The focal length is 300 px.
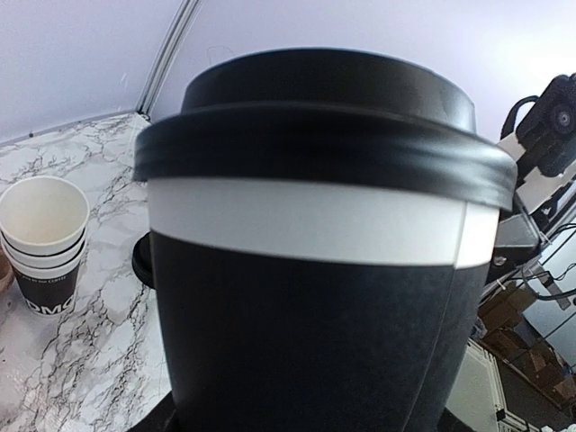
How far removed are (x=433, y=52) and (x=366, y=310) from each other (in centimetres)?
63.8

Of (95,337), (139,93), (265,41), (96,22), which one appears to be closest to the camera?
(95,337)

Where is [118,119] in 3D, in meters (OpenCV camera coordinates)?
(-0.413, -0.242, 0.608)

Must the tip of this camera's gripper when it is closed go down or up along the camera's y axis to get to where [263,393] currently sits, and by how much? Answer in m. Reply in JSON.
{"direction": "up", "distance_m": 0.023}

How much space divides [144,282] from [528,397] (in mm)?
3485

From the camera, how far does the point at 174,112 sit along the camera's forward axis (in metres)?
0.729

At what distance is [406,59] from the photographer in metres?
0.526

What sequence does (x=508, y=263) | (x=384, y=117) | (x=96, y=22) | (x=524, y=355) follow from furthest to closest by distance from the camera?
(x=524, y=355)
(x=96, y=22)
(x=508, y=263)
(x=384, y=117)

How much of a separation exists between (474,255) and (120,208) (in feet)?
1.640

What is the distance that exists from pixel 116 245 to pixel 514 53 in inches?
31.32

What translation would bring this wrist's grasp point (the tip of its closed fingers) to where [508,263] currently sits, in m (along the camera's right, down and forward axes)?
(0.117, -0.030, 0.045)

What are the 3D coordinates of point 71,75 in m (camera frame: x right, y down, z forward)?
(-0.439, -0.290, 0.443)

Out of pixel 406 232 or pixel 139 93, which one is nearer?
pixel 406 232

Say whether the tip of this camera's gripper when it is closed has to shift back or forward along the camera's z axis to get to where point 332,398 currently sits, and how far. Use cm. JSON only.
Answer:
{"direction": "back", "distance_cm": 4.8}

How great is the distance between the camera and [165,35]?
0.609 m

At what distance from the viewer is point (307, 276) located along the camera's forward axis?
4.2 cm

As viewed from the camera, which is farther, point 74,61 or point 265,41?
point 265,41

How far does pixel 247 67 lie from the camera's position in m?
0.044

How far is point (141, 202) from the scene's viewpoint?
1.558 feet

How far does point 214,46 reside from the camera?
631 mm

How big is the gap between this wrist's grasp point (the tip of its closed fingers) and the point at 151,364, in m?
0.284

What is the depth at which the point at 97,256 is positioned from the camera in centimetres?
35.4

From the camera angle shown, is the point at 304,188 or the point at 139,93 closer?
the point at 304,188

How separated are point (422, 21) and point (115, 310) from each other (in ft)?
2.351

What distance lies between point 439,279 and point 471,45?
0.649 metres

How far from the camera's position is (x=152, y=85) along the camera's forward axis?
0.688m

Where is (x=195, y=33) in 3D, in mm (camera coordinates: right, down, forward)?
(-242, -465, 627)
